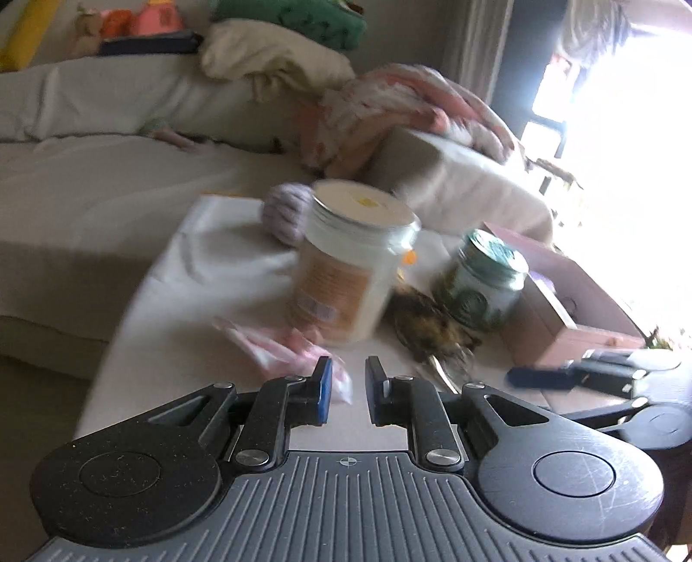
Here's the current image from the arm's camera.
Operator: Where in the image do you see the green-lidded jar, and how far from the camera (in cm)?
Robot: 485,281, 26.6 cm
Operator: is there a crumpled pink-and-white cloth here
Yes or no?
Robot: Yes.
